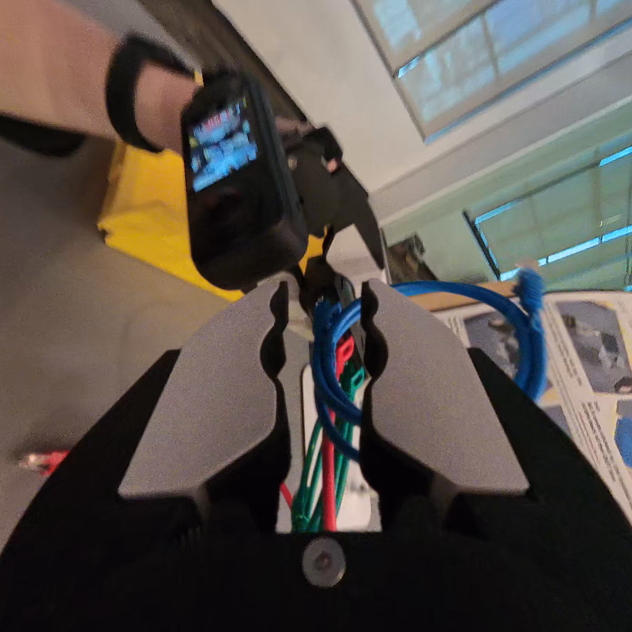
Next: the surface at 458,239 or the surface at 343,250, which is closer to the camera?
Options: the surface at 458,239 | the surface at 343,250
the surface at 343,250
Distance from camera: which is greater, the surface at 244,9 or the surface at 303,77?
Options: the surface at 244,9 | the surface at 303,77
the surface at 303,77
I'm checking: the surface at 546,511 further than 4 centimetres from the camera?
Options: No | Yes
Yes
Let me know the depth of the surface at 555,200.
Options: 412 centimetres | 670 centimetres
412 centimetres
How far does the surface at 542,94 lie from the point of view of this shot?
Options: 1726 centimetres | 956 centimetres | 294 centimetres | 530 centimetres
294 centimetres
